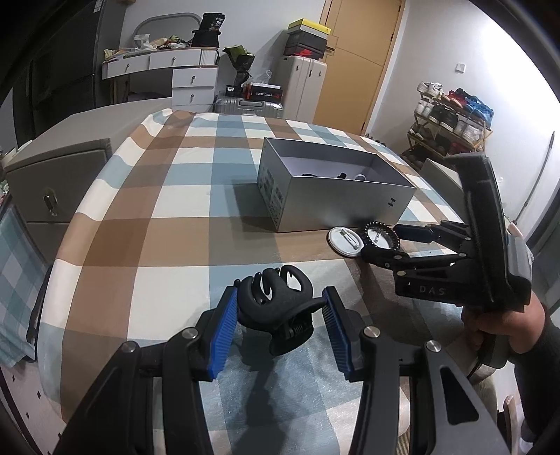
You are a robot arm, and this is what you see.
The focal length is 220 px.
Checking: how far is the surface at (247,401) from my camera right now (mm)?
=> Around 103 millimeters.
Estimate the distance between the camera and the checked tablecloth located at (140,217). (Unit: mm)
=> Approximately 191 millimeters.
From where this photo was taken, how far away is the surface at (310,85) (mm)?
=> About 1368 millimeters from the camera.
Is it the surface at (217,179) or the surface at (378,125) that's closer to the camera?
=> The surface at (217,179) is nearer.
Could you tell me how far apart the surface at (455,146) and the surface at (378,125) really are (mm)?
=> 1279 millimeters or so.
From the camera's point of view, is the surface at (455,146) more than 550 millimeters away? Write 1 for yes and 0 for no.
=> 1
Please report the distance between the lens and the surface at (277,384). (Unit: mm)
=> That's 115 millimeters.
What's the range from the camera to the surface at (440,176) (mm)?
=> Approximately 482 millimeters.
